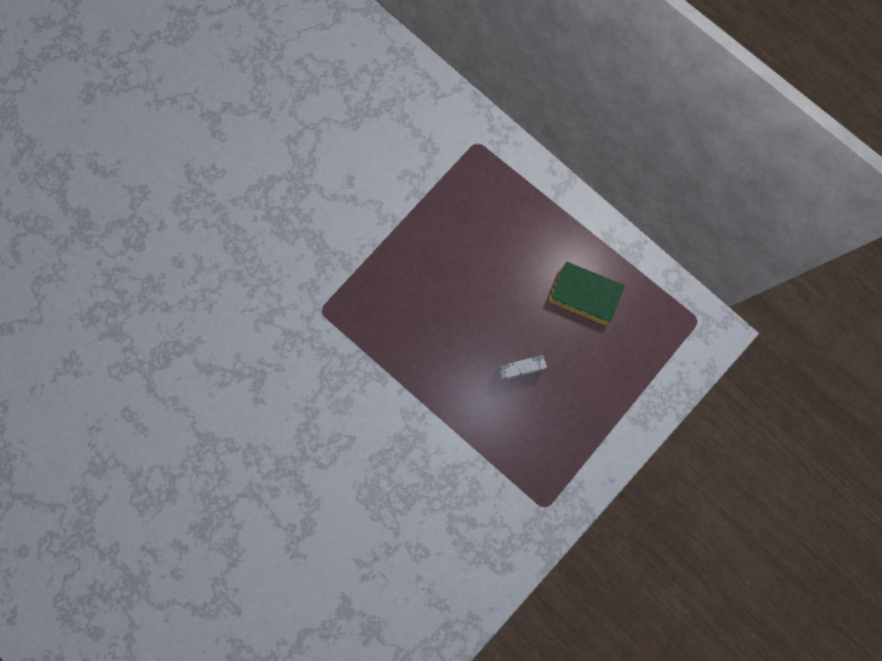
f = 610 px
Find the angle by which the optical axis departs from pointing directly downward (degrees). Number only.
10
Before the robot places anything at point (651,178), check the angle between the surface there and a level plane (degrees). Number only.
90
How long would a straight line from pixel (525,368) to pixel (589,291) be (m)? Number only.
0.168
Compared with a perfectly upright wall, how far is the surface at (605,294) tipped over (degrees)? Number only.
90
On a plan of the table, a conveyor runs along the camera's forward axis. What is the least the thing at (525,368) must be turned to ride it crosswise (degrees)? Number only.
14
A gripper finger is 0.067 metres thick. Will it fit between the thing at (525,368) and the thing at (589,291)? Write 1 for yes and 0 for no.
1
